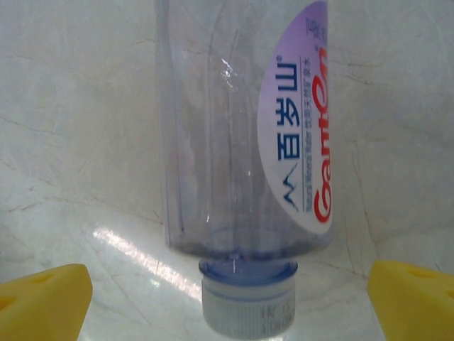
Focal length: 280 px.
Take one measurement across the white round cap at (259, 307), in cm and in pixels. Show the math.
Actual size ≈ 2.9 cm
Edge pixels: (203, 307), (294, 307)
Size in the image = 294 - 203 = 91 px
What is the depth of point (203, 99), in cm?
12.5
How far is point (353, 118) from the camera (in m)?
0.112
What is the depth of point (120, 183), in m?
0.135
